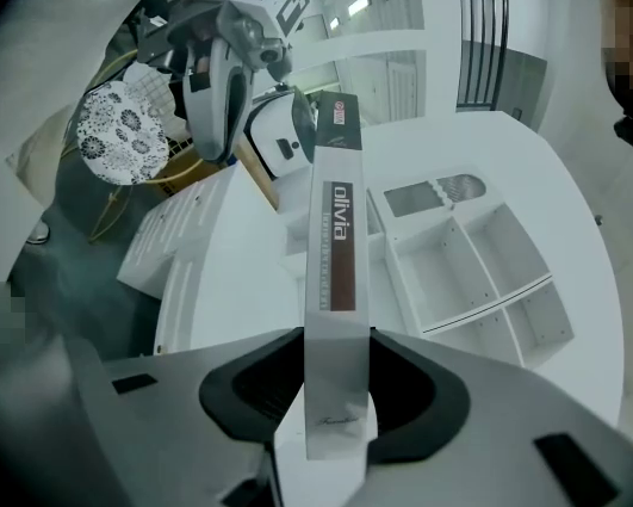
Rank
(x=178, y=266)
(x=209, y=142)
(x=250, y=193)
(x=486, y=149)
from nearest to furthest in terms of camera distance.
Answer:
(x=209, y=142)
(x=178, y=266)
(x=250, y=193)
(x=486, y=149)

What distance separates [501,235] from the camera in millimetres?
632

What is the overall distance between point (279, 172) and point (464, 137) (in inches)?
68.44

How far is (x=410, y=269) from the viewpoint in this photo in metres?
0.833

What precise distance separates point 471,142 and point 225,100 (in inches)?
77.85

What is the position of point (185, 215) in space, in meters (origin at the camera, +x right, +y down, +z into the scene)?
(-0.490, -0.131, 0.593)

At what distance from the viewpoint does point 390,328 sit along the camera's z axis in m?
0.747

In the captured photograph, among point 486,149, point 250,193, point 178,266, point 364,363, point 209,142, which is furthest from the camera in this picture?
point 486,149

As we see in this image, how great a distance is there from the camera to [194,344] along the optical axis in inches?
12.99

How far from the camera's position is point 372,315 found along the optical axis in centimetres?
80.0

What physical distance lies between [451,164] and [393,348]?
157.3 cm

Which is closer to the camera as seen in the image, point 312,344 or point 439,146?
point 312,344

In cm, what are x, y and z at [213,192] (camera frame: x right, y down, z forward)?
(-38.0, -21.4, 60.0)

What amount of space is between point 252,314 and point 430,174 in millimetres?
1011

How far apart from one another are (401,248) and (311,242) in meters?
0.837

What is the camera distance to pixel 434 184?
0.727 m

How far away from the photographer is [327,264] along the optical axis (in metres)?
0.101

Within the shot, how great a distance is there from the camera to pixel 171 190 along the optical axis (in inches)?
31.19

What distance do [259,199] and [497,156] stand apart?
183.3cm

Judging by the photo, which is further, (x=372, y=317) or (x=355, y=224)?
(x=372, y=317)

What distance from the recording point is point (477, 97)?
4.359ft

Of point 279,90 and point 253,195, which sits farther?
point 279,90

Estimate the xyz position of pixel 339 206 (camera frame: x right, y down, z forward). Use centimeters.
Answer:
(1.3, -2.8, 10.4)
